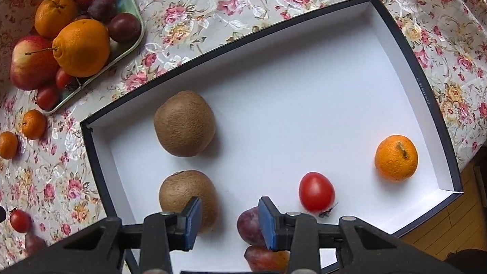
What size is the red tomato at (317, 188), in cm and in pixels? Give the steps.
Actual size ≈ 3.5 cm
Opposite edges: (317, 172), (317, 213)
Apparent size = 213 - 172 = 41 px
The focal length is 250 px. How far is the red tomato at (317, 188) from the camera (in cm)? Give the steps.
Depth = focal length · actual size / apparent size = 250 · 3.5 / 41 = 21.3 cm
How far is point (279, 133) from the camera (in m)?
0.232
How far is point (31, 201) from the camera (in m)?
0.277
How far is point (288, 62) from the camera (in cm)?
23.5
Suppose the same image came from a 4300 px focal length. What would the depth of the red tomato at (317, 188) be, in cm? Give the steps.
Depth = focal length · actual size / apparent size = 4300 · 3.5 / 41 = 367.1 cm
